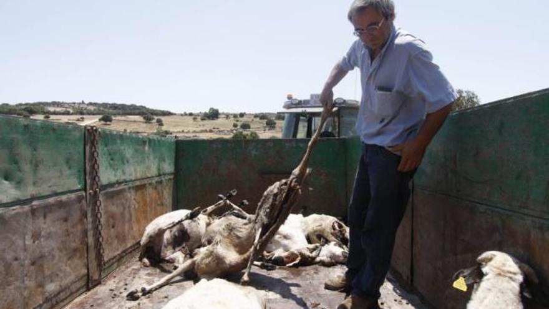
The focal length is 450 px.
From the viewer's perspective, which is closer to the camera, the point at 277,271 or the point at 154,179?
the point at 277,271

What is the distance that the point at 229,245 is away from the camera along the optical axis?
14.7 feet

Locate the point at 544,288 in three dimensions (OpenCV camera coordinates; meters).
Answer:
(1.25, 0.62, 2.09)

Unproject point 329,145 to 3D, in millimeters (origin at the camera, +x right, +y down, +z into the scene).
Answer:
(863, -137, 7062)

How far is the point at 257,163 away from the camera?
23.4 feet

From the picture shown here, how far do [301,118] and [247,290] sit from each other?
637 centimetres

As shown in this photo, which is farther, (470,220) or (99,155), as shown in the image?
(99,155)

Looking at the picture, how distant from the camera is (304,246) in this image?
17.0 ft

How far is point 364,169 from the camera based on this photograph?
3365 millimetres

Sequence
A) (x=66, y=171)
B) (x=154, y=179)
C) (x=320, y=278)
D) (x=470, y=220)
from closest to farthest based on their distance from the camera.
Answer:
(x=470, y=220) < (x=66, y=171) < (x=320, y=278) < (x=154, y=179)

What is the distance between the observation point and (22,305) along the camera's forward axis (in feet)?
10.0

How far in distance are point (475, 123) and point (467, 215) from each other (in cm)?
60

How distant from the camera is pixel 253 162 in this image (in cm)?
713

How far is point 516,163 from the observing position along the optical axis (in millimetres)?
2387

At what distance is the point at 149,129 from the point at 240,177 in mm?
40316

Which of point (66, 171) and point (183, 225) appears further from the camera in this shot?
point (183, 225)

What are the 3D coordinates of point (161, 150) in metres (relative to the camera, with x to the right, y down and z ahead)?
(-1.61, -0.05, 6.41)

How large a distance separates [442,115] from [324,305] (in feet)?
6.19

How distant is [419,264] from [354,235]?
76cm

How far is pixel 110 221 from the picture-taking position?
4551 millimetres

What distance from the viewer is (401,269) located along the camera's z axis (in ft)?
14.4

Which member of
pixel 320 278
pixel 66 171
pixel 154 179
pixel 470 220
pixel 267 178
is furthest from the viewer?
pixel 267 178

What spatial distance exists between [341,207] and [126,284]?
12.1 feet
